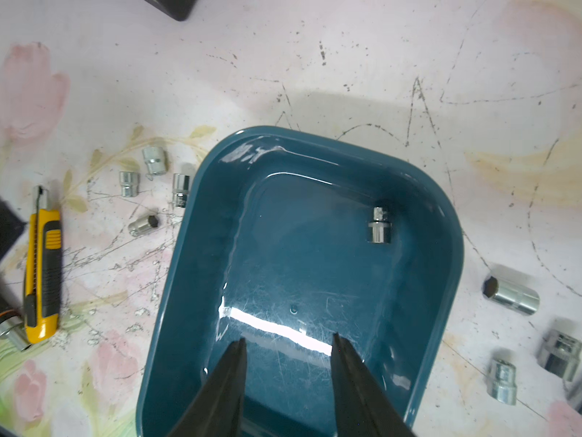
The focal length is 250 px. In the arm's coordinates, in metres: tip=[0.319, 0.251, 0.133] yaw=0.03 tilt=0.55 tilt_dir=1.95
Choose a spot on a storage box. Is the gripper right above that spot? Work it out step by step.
Storage box: pixel (299, 264)
Where the gripper would land: (315, 285)
Offset right in the image ≈ -0.014 m
Offset up in the image ≈ 0.016 m
Image right, in the arm's axes = (cos(yaw), sin(yaw)) = (cos(0.03), sin(0.03)) = (1.000, 0.030)
Image up, in the arm's axes = (-sin(yaw), cos(yaw)) = (-0.030, 1.000)
Move = offset right * image right + offset up * image up = -0.014 * (1.000, 0.030) + 0.016 * (-0.030, 1.000) = (-0.014, 0.016) m
Target = tip + move = (0.319, 0.251) + (-0.014, 0.016) = (0.305, 0.267) m
Length of the move = sqrt((-0.014)^2 + 0.016^2) = 0.021 m
Lined up (within 0.02 m)? 0.021 >= 0.02, so no
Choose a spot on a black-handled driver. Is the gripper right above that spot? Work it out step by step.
Black-handled driver: pixel (4, 322)
Where the gripper would land: (315, 285)
Offset right in the image ≈ -0.344 m
Offset up in the image ≈ -0.056 m
Image right, in the arm's axes = (cos(yaw), sin(yaw)) = (cos(0.03), sin(0.03)) = (1.000, 0.030)
Image up, in the arm's axes = (-sin(yaw), cos(yaw)) = (-0.030, 1.000)
Move = offset right * image right + offset up * image up = -0.344 * (1.000, 0.030) + (-0.056) * (-0.030, 1.000) = (-0.342, -0.066) m
Target = tip + move = (0.319, 0.251) + (-0.342, -0.066) = (-0.023, 0.185) m
Length of the move = sqrt((-0.342)^2 + (-0.066)^2) = 0.348 m
Lined up (within 0.02 m)? 0.348 >= 0.02, so no
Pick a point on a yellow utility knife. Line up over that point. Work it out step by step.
Yellow utility knife: pixel (43, 264)
Where the gripper would land: (315, 285)
Offset right in the image ≈ -0.286 m
Offset up in the image ≈ 0.006 m
Image right, in the arm's axes = (cos(yaw), sin(yaw)) = (cos(0.03), sin(0.03)) = (1.000, 0.030)
Image up, in the arm's axes = (-sin(yaw), cos(yaw)) = (-0.030, 1.000)
Move = offset right * image right + offset up * image up = -0.286 * (1.000, 0.030) + 0.006 * (-0.030, 1.000) = (-0.286, -0.003) m
Target = tip + move = (0.319, 0.251) + (-0.286, -0.003) = (0.033, 0.248) m
Length of the move = sqrt((-0.286)^2 + (-0.003)^2) = 0.286 m
Lined up to begin with (within 0.02 m)? 0.286 >= 0.02, so no
